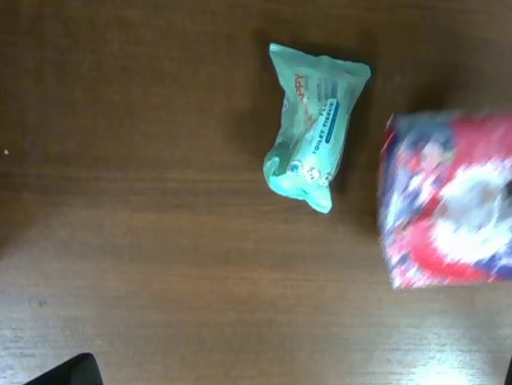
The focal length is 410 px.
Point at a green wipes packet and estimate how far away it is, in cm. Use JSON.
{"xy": [324, 81], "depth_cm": 31.3}
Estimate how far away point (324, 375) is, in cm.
39.9
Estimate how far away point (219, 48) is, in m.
0.336
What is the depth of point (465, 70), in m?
0.365
